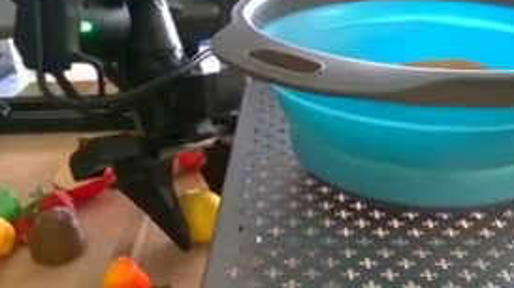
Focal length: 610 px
How much is the width of the brown fruit at column 59, row 240 in cm?
4.1 cm
How far off is the brown fruit at column 59, row 240 from whoever took this picture in cm?
49.5 cm
Give me the depth of the yellow fruit at column 202, row 202. [cm]
49.8 cm
